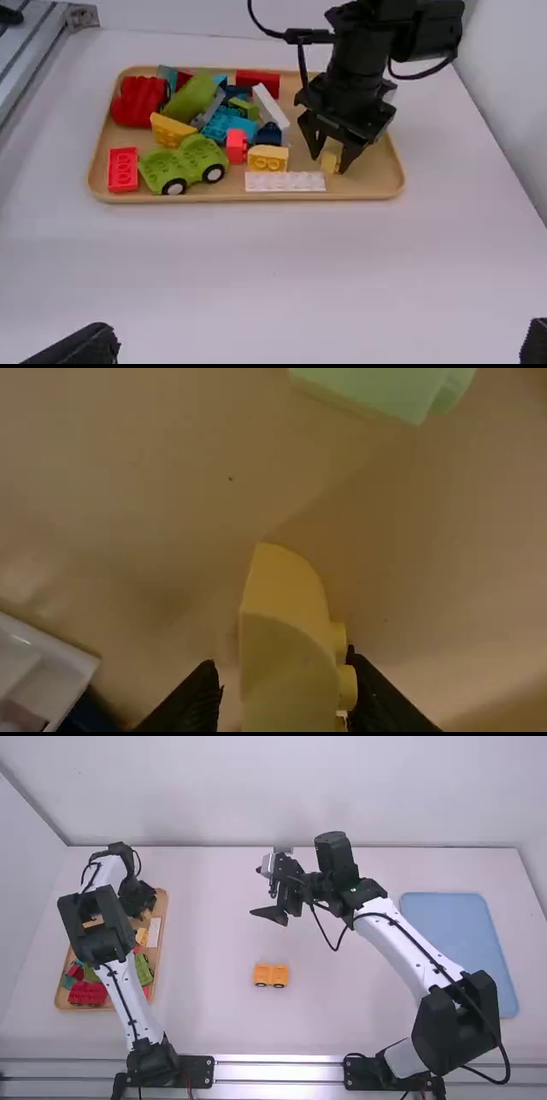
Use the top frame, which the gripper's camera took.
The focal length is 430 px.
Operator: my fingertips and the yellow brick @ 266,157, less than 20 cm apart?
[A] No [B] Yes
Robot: A
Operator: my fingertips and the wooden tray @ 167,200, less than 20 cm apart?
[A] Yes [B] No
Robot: B
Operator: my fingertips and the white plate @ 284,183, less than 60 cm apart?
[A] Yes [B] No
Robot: A
